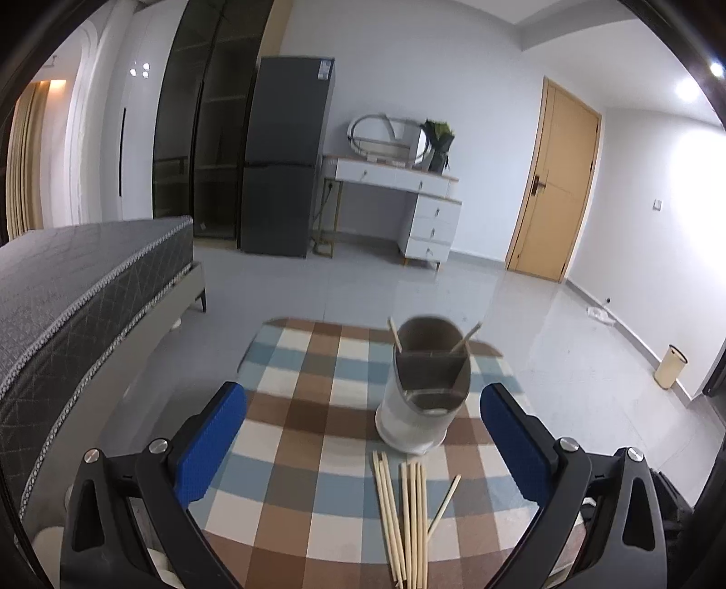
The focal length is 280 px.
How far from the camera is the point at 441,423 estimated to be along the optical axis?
0.33 meters

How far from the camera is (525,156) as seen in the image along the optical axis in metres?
2.00

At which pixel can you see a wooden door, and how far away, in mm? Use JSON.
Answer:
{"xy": [558, 181], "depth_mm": 2112}

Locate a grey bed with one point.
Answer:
(77,308)

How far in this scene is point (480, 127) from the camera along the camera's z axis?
188.0cm

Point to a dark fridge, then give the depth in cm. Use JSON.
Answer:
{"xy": [286, 154], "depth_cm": 150.7}

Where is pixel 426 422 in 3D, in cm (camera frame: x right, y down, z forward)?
(8.2, 14.4, 32.8)

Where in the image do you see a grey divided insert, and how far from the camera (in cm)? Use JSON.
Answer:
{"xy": [420, 390], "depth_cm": 34.5}

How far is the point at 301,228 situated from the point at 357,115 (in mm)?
1062

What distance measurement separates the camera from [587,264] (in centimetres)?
233.5

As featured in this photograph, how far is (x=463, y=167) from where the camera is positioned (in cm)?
208.4

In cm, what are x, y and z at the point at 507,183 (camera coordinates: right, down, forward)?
(134.6, -116.4, 215.4)

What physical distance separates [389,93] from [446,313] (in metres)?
1.78

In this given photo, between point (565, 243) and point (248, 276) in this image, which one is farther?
point (565, 243)

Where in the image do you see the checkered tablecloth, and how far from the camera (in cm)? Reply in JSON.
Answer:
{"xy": [291, 394], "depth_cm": 44.1}

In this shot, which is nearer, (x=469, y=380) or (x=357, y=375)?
(x=469, y=380)

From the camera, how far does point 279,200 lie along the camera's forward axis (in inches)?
65.40

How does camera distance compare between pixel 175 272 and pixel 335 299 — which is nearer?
pixel 175 272

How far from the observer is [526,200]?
2.23 metres

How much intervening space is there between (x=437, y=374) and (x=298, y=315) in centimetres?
100.4

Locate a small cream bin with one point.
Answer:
(670,366)

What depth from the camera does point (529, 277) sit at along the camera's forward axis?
2.56 meters

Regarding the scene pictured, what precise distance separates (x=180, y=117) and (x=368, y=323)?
1961 millimetres
